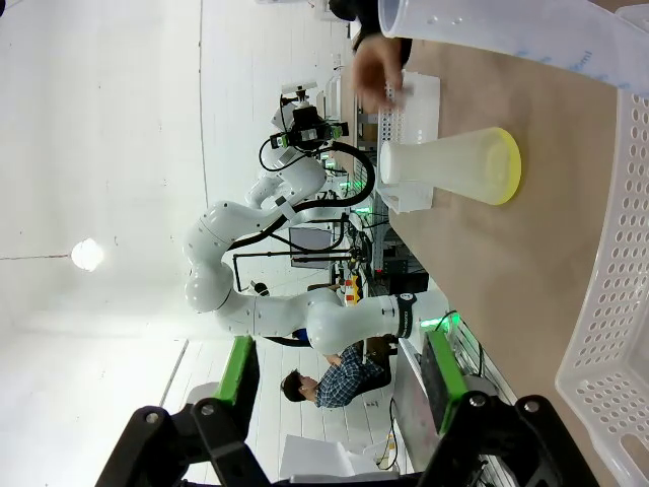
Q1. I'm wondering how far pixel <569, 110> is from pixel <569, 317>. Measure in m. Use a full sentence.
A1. Pixel <569, 317> and pixel <569, 110> are 0.219 m apart.

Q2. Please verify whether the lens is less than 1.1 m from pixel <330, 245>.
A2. no

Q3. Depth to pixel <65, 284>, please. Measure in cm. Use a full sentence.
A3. Seen from the camera, pixel <65, 284> lies at a depth of 399.7 cm.

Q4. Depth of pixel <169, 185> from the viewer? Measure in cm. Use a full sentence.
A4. The estimated depth of pixel <169, 185> from the camera is 406.8 cm.

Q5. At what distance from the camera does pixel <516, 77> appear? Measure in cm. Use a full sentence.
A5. The camera sees pixel <516, 77> at a depth of 39.1 cm.

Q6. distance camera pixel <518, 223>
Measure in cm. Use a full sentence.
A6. Looking through the camera, pixel <518, 223> is about 42.8 cm away.

